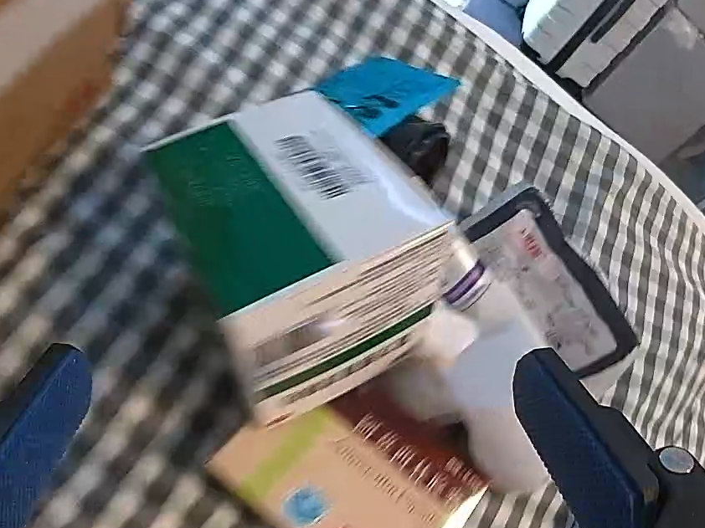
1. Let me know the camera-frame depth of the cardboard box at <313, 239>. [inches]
6.0in.
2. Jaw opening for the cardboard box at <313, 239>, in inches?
Approximately 3.0in.
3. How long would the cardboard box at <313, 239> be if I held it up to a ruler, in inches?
4.4in end to end.
